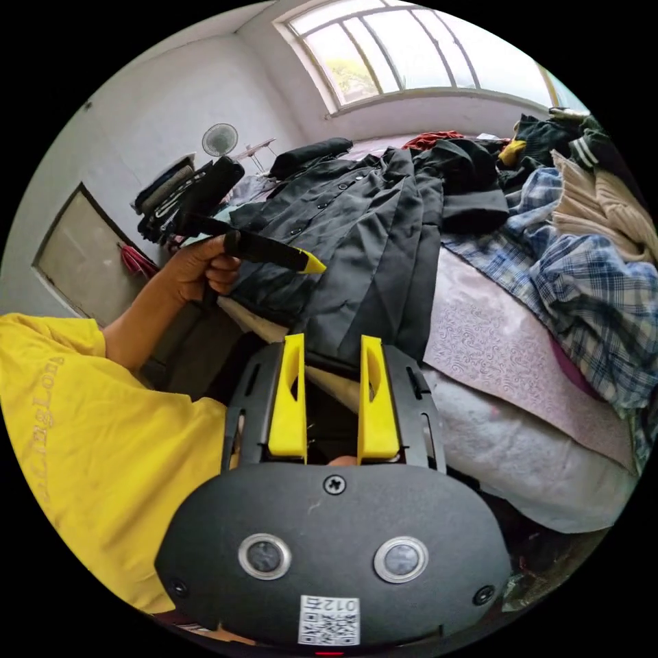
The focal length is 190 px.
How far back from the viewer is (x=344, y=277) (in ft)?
0.880

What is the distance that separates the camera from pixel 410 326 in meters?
0.218

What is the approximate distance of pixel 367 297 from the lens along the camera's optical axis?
250 millimetres

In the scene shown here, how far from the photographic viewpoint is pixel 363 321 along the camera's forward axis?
0.237 meters

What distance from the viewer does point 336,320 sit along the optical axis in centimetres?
24.5

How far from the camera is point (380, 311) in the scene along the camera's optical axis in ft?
0.771

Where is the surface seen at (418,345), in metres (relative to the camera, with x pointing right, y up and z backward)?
(0.100, -0.010, -0.209)

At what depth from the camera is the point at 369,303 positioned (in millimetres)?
245

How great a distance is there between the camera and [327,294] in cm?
26.3

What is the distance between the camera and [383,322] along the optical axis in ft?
0.745
